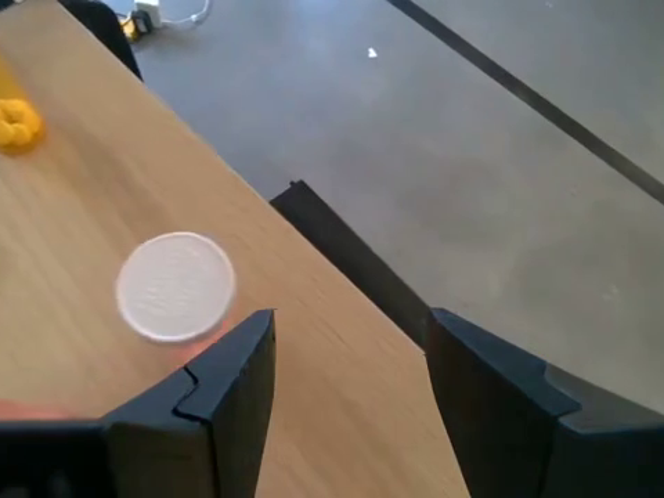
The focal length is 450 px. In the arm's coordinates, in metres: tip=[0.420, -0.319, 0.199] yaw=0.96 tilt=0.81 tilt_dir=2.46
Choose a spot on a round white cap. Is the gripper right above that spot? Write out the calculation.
Round white cap: pixel (174, 285)
Where the gripper would land: (335, 368)
Gap right in the image ≈ -0.042 m
Gap up in the image ≈ 0.006 m
Image right, in the arm's axes = (cos(yaw), sin(yaw)) = (cos(0.96), sin(0.96)) = (0.574, 0.819)
Image up, in the arm's axes = (-sin(yaw), cos(yaw)) = (-0.819, 0.574)
Move = gap right · image right + gap up · image up = -0.042 · (0.574, 0.819) + 0.006 · (-0.819, 0.574) = (-0.029, -0.031) m
Goal = tip + move = (0.420, -0.319) + (-0.029, -0.031) = (0.391, -0.350) m
Length of the move = √((-0.029)² + (-0.031)²) = 0.042 m
Lined up (within 0.02 m)? 0.042 ≥ 0.02, so no
